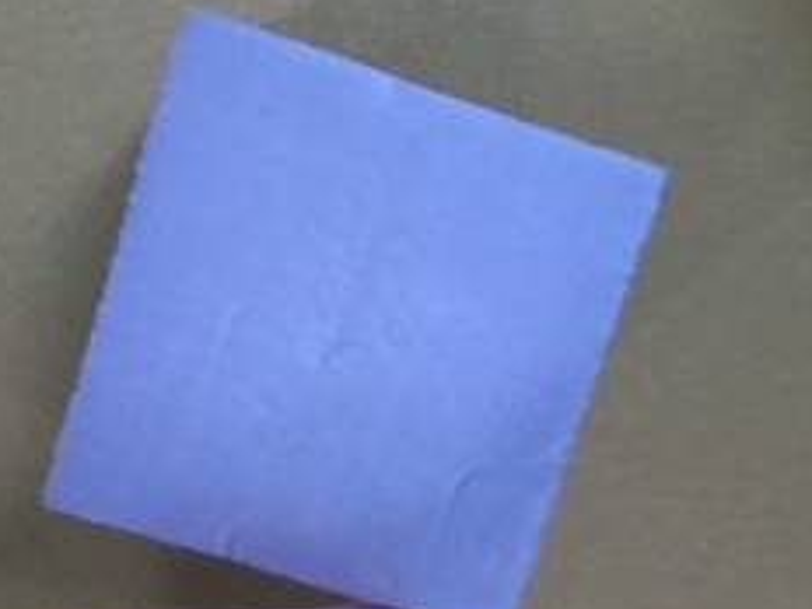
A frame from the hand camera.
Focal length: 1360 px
**Planning a pinch grasp on the purple block at column 365, row 295: how wide is it, in inches?**
2.3

**Quick one: depth of the purple block at column 365, row 295, in inches?**
6.1

